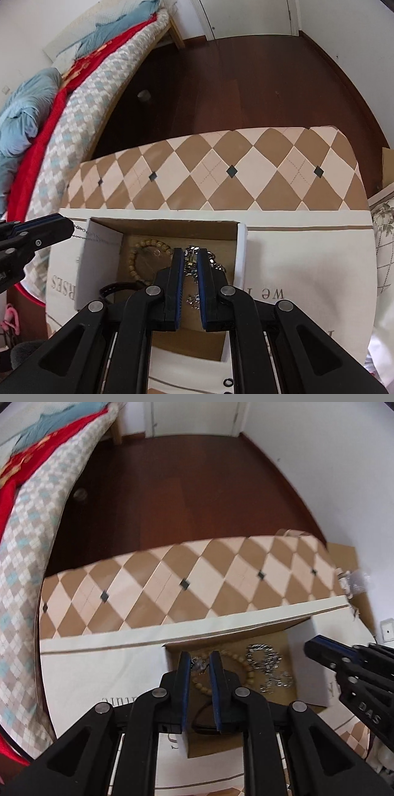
Q1. Where along the depth axis is the open cardboard box at (241,240), counting from the camera (cm)? Answer in JSON.
A1. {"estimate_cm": 14.1}

Q2. Check: the surface at (95,189) nearer than 40 cm to camera? Answer in JSON.
A2. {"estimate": true}

Q3. Measured from the camera, is the surface at (226,133) farther than the surface at (210,86)? Answer in JSON.
A3. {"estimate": false}

Q4. Does the camera see the surface at (266,280) at a greater distance than the surface at (171,313)? Answer in JSON.
A4. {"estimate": true}

